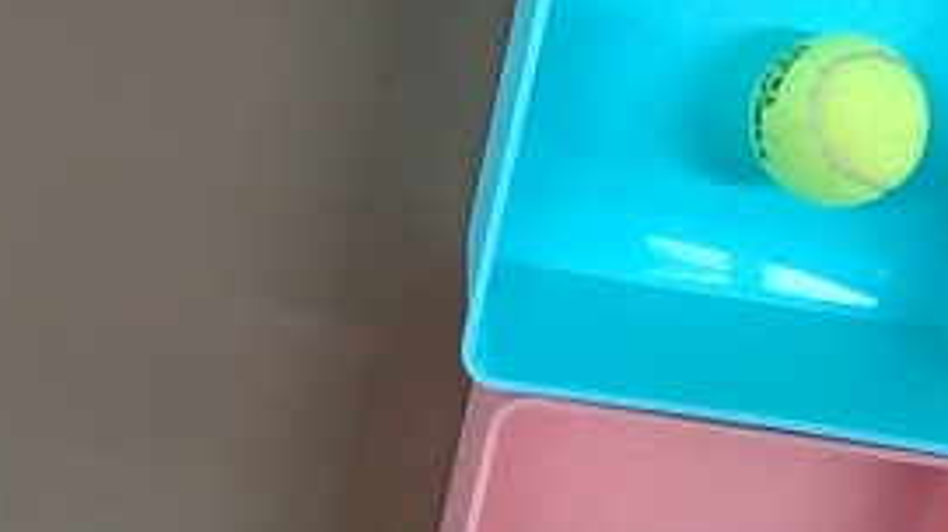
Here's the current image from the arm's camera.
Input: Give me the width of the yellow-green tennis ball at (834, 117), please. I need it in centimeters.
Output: 6.3 centimeters.
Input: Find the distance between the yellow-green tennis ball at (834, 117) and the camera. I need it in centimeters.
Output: 49.7 centimeters.
